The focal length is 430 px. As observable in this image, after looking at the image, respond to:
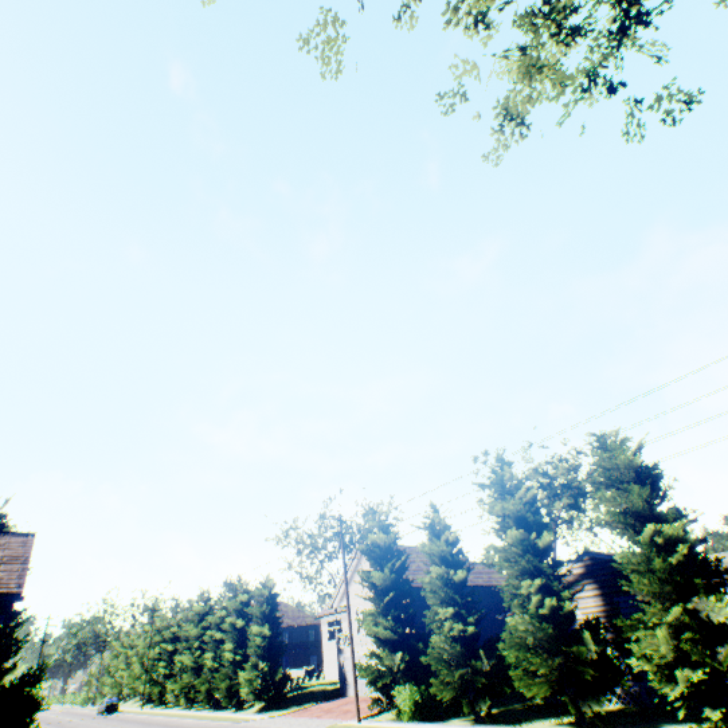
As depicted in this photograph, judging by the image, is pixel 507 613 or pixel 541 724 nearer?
pixel 541 724

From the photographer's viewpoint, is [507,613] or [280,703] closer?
[507,613]

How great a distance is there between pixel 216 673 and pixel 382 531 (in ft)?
87.4

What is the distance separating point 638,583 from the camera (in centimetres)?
1635

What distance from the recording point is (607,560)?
21845 millimetres

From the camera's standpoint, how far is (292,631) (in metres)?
69.8

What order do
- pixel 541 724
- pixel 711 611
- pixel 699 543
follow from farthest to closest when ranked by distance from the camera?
pixel 541 724 > pixel 699 543 > pixel 711 611

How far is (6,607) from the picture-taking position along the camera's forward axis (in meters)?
13.6

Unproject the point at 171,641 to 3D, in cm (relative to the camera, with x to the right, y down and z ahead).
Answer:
(-2647, 3820, 5619)

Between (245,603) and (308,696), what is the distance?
9938mm

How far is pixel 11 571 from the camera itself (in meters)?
11.3

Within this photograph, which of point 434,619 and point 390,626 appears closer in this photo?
point 434,619

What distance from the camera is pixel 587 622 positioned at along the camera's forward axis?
19.8m

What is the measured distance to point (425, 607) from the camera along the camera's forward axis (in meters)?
33.0

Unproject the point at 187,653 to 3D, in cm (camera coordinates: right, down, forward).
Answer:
(-2069, 3397, 4792)

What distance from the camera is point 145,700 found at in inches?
2159

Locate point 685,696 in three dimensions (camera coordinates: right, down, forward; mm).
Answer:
(10927, 11401, 14663)

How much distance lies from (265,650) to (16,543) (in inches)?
1270

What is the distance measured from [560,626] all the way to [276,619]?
2867cm

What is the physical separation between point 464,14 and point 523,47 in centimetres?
293

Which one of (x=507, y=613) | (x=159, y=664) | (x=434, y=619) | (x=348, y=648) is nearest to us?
(x=434, y=619)

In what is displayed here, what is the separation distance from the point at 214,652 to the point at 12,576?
139ft

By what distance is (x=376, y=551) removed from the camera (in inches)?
1131
